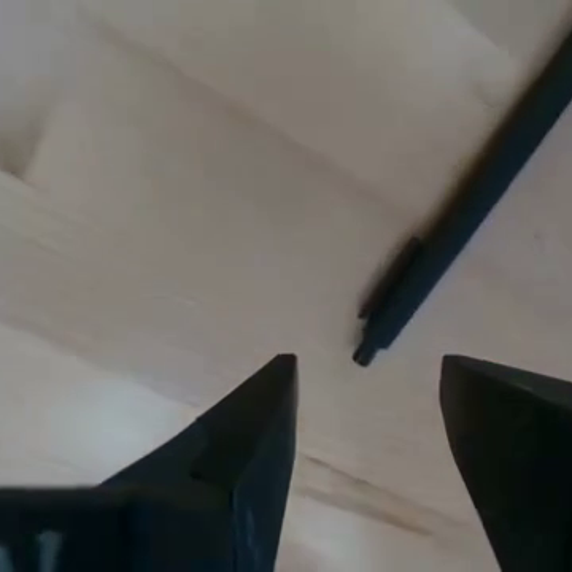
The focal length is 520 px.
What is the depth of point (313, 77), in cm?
13.1
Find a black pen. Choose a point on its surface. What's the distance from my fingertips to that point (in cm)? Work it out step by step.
Where the fingertips would meet: at (382, 372), depth ≈ 10.9 cm
Black pen: at (506, 159), depth ≈ 13.9 cm
Ahead = object depth - fingertip depth = 13.9 - 10.9 = 3.0 cm
Right of the fingertips ≈ 3.7 cm
Down from the fingertips ≈ -5.2 cm
Total distance = sqrt(ahead^2 + right^2 + down^2) = sqrt(3.0^2 + 3.7^2 + (-5.2)^2) = 7.1 cm
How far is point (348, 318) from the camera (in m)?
0.163
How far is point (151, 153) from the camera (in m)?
0.139
